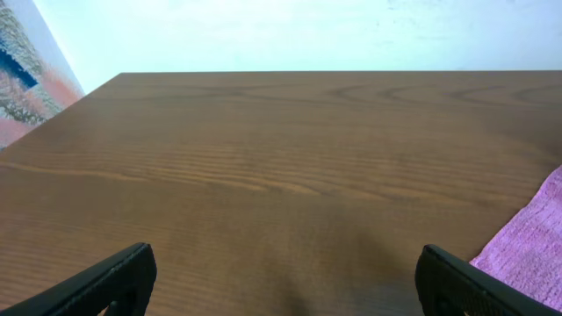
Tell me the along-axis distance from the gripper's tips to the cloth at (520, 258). 4.4 inches
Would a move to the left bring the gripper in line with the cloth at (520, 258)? Nope
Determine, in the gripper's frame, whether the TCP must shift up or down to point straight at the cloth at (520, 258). Down
